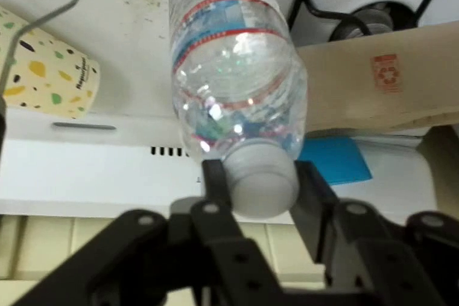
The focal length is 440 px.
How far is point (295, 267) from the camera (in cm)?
54.5
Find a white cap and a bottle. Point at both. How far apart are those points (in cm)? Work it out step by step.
White cap: at (259, 165), depth ≈ 16.0 cm
Bottle: at (237, 66), depth ≈ 19.0 cm
Offset across the image ≈ 4.1 cm
Depth offset = 19.0 - 16.0 = 3.0 cm
Straight-line distance = √(offset across the image² + depth offset²) = √(4.1² + 3.0²) = 5.1 cm
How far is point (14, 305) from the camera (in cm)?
8.9
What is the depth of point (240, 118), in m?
0.182
